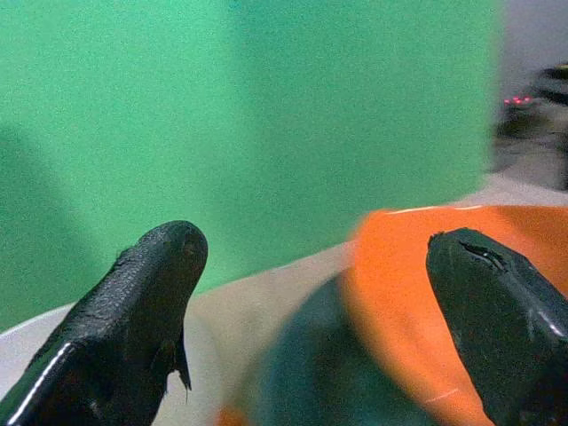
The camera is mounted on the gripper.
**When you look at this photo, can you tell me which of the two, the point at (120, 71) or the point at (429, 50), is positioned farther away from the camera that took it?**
The point at (429, 50)

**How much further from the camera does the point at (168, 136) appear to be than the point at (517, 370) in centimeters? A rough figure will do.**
19cm

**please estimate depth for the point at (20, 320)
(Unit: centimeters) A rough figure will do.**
27cm

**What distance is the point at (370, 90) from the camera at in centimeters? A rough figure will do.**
29cm

